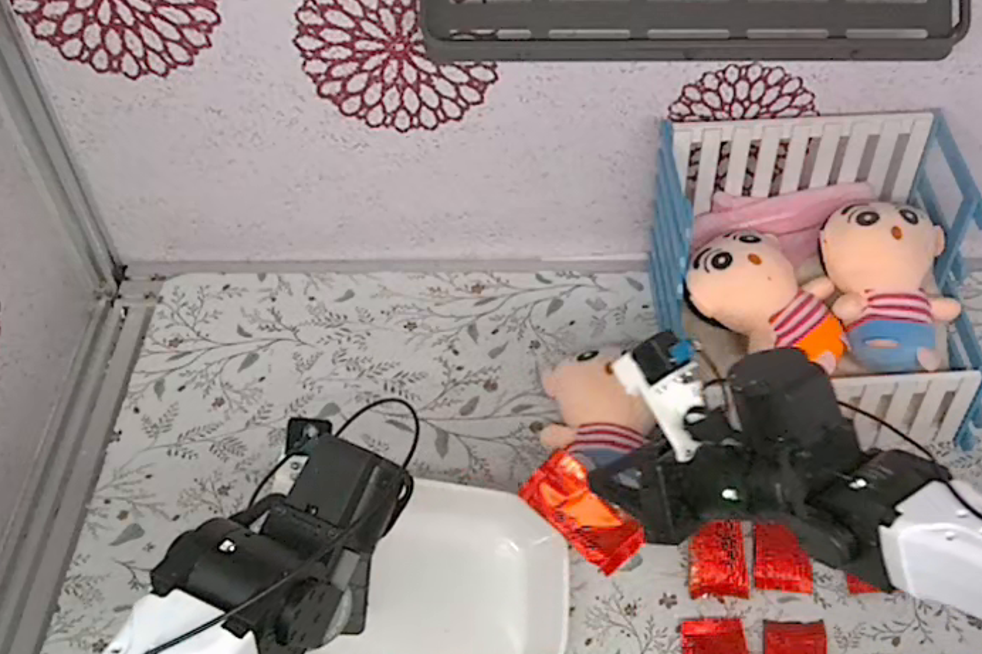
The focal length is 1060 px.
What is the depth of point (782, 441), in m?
0.691
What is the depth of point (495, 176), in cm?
119.1
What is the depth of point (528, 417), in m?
1.107
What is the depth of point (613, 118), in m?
1.138
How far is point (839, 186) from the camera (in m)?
1.146
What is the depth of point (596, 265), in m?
1.253
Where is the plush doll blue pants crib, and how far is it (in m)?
(886, 253), 1.027 m
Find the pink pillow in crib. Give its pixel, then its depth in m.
(792, 217), 1.136 m
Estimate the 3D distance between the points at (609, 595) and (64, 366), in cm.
69.2
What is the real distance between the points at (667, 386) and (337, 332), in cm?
52.6
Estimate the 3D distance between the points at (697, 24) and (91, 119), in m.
0.644
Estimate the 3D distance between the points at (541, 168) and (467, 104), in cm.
11.8
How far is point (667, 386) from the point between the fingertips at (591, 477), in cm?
12.0
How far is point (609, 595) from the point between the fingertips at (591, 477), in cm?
17.5
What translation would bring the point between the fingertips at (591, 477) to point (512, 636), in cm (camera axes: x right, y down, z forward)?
-6.7, 15.1, 9.1
